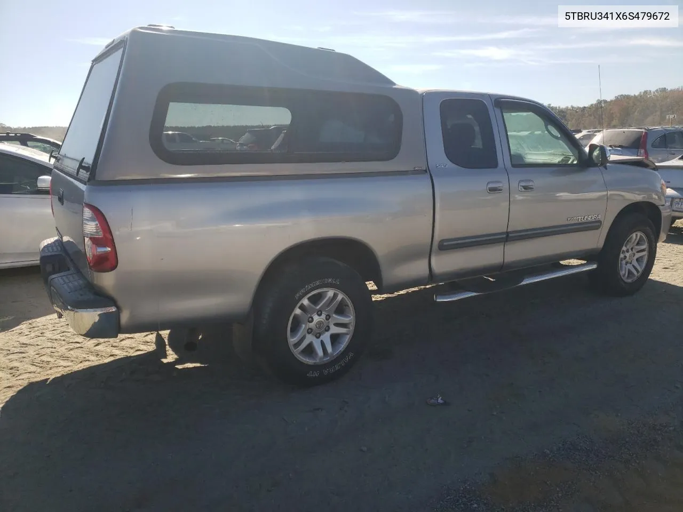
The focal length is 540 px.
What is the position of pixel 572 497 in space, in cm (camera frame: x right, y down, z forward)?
(111, 115, 260)

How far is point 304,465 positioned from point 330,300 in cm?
112

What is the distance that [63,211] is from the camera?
356cm

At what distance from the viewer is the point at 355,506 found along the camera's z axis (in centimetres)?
257

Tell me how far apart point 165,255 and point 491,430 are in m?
2.12

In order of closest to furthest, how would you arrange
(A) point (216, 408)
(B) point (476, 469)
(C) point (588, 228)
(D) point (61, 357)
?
(B) point (476, 469), (A) point (216, 408), (D) point (61, 357), (C) point (588, 228)

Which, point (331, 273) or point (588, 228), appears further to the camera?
point (588, 228)

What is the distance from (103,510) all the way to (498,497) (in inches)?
73.1

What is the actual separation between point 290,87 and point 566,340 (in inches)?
117

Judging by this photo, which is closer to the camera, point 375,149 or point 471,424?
point 471,424

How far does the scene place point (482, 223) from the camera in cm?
428

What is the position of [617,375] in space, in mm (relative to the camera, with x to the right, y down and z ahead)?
(1951, 848, 3854)

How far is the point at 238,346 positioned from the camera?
11.7 ft

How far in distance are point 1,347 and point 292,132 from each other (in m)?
2.98

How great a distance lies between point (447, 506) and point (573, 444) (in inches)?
36.8

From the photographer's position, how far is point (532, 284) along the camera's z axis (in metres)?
6.20

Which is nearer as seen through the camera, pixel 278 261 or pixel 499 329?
pixel 278 261

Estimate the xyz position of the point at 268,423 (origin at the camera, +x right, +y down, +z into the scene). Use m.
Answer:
(-0.44, 1.00, 3.27)

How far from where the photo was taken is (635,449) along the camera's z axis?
2.97 meters

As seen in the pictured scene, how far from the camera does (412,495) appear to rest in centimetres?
263

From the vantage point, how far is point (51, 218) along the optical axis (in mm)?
6074

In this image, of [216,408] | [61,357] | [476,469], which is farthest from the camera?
[61,357]

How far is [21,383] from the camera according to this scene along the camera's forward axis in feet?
12.3
